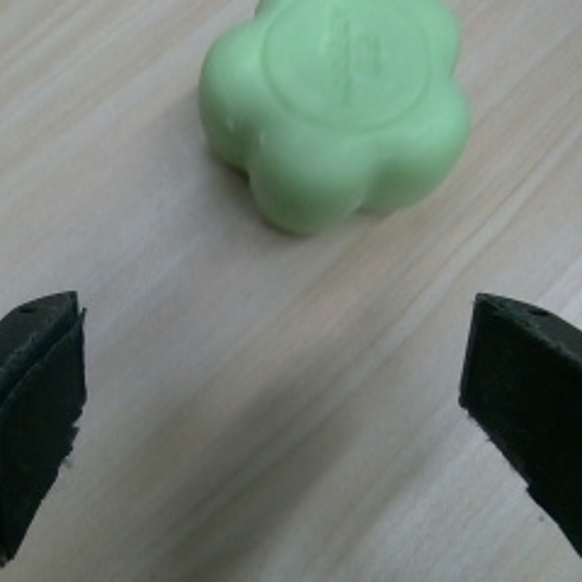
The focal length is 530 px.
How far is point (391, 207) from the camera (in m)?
0.134
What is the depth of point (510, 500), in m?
0.127
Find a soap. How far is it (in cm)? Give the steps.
Location: (335, 110)
Edge pixels: (202, 117), (466, 117)
Size in the image = 466 − 202 = 264 px
Real size ≈ 6.1 cm
Distance from the camera = focal length × real size / size in the image = 530 × 6.1 / 264 = 12.2 cm
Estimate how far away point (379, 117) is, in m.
0.115
